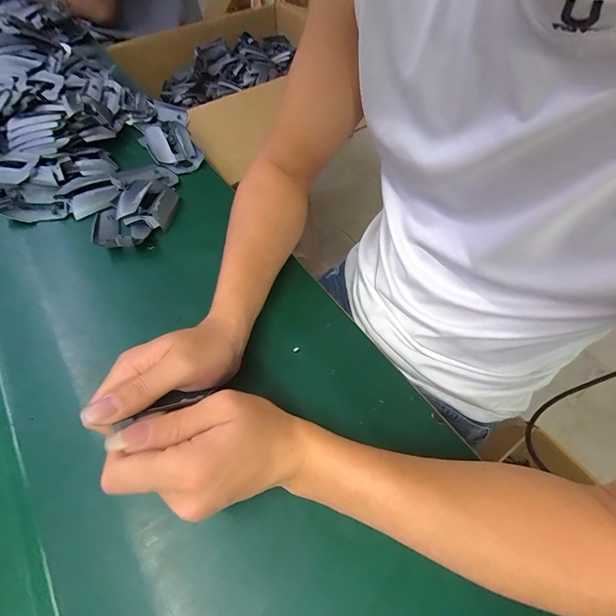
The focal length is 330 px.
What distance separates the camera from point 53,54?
56.2 cm

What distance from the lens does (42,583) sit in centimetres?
22.3

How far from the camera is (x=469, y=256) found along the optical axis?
27.0 cm

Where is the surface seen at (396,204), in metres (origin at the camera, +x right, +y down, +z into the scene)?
(0.095, -0.112, 0.355)

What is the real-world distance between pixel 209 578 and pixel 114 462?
0.114 metres

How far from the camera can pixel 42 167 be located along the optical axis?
1.362ft

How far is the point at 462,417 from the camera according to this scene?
1.269 feet

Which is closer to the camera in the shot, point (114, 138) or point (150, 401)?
point (150, 401)

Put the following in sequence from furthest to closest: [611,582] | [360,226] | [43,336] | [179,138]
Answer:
[360,226] > [179,138] > [43,336] > [611,582]

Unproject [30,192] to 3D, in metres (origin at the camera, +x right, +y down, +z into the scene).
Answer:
(-0.346, -0.144, 0.409)

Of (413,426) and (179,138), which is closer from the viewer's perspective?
(413,426)

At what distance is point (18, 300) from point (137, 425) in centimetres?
24.9

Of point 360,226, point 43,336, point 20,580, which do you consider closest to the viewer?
point 20,580

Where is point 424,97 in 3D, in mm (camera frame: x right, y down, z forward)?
(80, -145, 227)

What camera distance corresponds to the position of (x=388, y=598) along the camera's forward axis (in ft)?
0.723

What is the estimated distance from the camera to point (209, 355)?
0.239 meters

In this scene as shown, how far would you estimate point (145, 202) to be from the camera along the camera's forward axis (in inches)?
15.74

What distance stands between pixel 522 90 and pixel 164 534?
35.3cm

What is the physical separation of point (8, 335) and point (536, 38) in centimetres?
44.8

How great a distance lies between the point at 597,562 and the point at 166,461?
9.47 inches

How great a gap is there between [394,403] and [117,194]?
410mm

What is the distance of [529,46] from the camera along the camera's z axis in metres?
0.160

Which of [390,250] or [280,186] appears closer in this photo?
[280,186]
